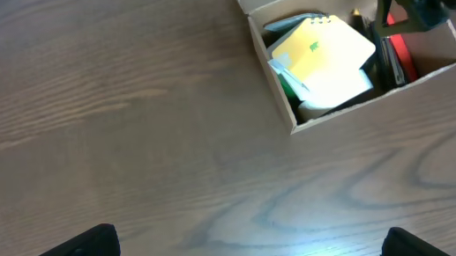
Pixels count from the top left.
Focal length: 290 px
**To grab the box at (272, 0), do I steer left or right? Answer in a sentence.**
From the hand's current position, the box at (272, 0) is to the right.

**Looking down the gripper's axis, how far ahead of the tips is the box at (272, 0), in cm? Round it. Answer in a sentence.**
Depth-wise, along the approach, the box at (272, 0) lies in front of the fingers by 28 cm.

